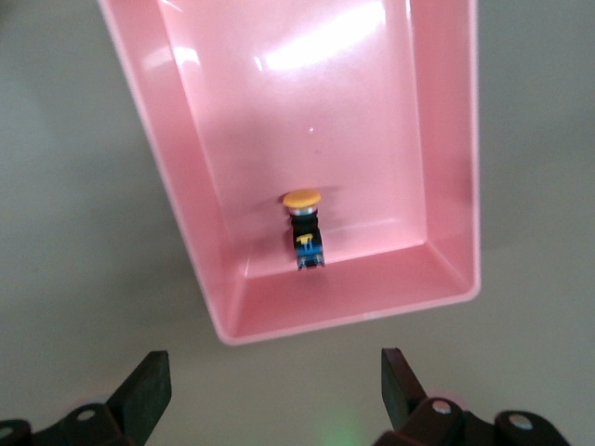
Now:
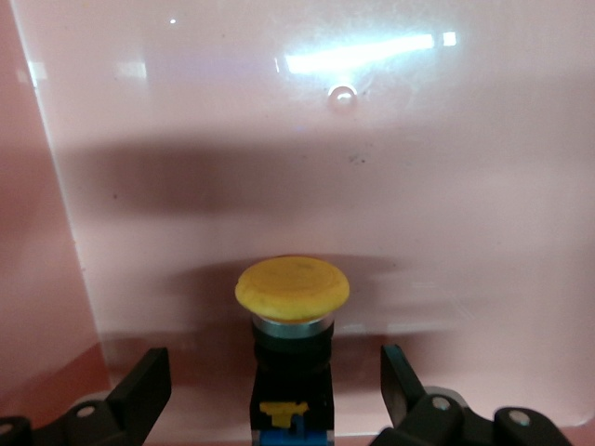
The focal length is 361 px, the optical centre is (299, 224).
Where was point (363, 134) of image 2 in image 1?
[319, 142]
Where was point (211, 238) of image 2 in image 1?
[268, 187]
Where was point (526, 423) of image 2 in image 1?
on the gripper
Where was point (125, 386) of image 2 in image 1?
on the gripper
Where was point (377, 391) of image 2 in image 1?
[340, 240]
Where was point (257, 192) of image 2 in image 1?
[283, 168]
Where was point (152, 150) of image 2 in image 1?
[244, 158]
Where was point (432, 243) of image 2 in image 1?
[350, 178]
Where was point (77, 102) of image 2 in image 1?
[216, 145]
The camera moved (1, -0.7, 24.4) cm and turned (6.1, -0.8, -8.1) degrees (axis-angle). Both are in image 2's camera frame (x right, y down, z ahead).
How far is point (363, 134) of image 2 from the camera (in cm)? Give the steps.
Same point in image 1: (319, 142)
Lens distortion: small
With the camera's turn undone = (319, 142) rotated by (-6.1, 0.8, 8.1) degrees = (332, 185)
Disparity in y = 185 - 134 = 51 px
Pixels from centre = 185 - 224 = -39 px
Depth = (focal length · move down - pixels from centre · move ahead) / disparity = (361 · (-0.7) - (-39) · 24.4) / 51 = (-252.7 - (-951.6)) / 51 = 698.9 / 51 = 13.7 cm
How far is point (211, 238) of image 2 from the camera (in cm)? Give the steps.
Same point in image 1: (268, 187)
Lens distortion: small
With the camera's turn undone = (268, 187) rotated by (-6.1, 0.8, 8.1) degrees = (276, 222)
Disparity in x = 276 - 211 = 65 px
Pixels from centre = 276 - 299 = -23 px
Depth = (focal length · move right - pixels from centre · move ahead) / disparity = (361 · 1 - (-23) · 24.4) / 65 = (361 - (-561.2)) / 65 = 922.2 / 65 = 14.2 cm
